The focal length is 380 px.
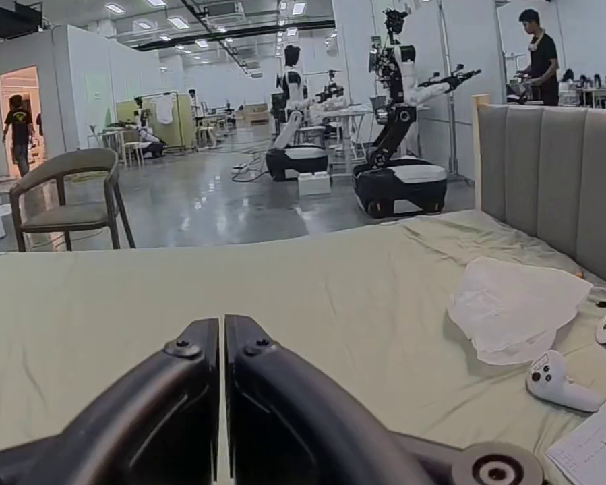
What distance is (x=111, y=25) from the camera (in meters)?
6.741

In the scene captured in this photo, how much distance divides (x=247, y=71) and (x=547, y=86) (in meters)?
5.882

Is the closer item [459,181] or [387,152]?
[387,152]

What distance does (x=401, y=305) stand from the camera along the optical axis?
79.2 centimetres

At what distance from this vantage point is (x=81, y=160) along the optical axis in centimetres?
196.5

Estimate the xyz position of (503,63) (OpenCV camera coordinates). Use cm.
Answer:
(154.6, -120.1, 240.5)

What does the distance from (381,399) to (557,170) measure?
697 millimetres

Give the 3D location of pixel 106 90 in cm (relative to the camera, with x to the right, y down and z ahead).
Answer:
(-417.9, -316.8, 694.2)

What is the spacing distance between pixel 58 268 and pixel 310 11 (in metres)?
8.081

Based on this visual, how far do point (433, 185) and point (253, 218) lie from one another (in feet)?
4.788

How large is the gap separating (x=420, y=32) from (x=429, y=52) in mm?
295

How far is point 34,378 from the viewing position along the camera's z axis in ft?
1.811

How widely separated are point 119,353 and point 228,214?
2768 millimetres

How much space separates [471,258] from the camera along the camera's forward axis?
0.936 metres

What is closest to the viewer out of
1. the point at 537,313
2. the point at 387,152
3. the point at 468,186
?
the point at 537,313

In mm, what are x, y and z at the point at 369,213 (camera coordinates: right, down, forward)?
(513, -209, 2933)

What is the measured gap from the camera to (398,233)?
1.168 meters

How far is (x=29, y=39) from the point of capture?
557.5cm

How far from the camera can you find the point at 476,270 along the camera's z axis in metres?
0.702

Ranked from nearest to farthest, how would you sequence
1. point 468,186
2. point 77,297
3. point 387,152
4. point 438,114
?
point 77,297
point 387,152
point 468,186
point 438,114

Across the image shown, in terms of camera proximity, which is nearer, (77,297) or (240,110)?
(77,297)

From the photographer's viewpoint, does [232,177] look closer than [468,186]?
No

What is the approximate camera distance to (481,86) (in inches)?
108.65
